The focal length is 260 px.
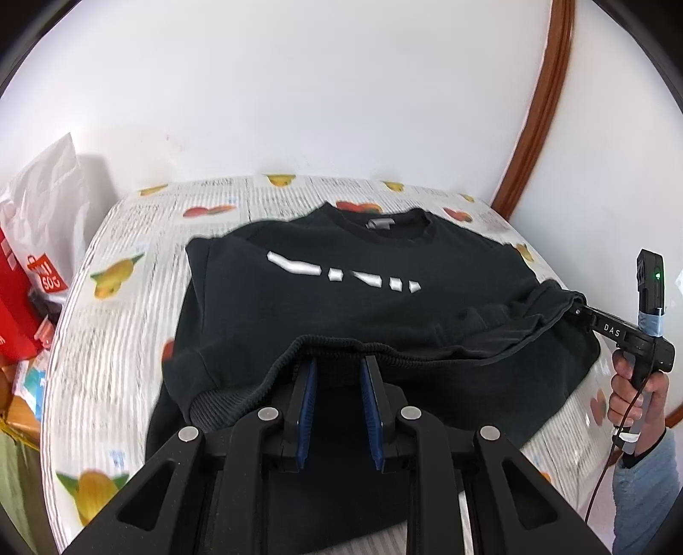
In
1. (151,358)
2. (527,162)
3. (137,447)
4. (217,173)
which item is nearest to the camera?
(137,447)

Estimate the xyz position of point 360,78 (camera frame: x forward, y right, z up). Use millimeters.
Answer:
(332, 40, 364)

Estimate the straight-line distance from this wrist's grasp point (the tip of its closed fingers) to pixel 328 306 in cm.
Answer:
10.4

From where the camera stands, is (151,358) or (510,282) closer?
(151,358)

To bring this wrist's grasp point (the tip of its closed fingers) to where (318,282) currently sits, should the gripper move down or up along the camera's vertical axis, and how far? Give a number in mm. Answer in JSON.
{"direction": "up", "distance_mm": 45}

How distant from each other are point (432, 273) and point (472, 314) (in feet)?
0.24

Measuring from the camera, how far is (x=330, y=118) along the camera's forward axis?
0.38 metres

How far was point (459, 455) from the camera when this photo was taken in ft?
0.20

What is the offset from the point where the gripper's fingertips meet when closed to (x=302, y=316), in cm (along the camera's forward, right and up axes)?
(8.4, -2.9, 1.6)

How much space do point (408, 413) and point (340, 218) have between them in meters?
0.29

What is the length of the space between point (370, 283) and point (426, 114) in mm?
408

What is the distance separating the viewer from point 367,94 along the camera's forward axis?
0.36 m

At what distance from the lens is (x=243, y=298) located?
0.21m

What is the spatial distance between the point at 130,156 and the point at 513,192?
0.91 meters

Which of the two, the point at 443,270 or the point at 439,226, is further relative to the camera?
the point at 439,226

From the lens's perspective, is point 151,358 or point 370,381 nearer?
point 370,381

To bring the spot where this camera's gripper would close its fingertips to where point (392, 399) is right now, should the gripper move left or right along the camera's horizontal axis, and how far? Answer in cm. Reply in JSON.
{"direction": "right", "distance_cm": 2.0}

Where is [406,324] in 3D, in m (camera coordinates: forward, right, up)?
(0.235, 0.063, -0.028)

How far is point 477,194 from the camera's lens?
62.1 cm

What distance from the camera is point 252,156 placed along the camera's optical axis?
403mm

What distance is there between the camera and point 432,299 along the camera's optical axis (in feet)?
0.87

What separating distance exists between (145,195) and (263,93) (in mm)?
262

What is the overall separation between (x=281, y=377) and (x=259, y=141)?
0.43 m

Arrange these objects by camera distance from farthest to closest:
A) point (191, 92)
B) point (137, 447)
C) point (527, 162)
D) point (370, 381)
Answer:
point (527, 162) → point (191, 92) → point (137, 447) → point (370, 381)

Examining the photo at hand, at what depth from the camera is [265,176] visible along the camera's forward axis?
1.413 ft

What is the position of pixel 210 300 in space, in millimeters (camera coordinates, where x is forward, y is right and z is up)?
(201, -105, -6)

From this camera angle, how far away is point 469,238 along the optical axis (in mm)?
388
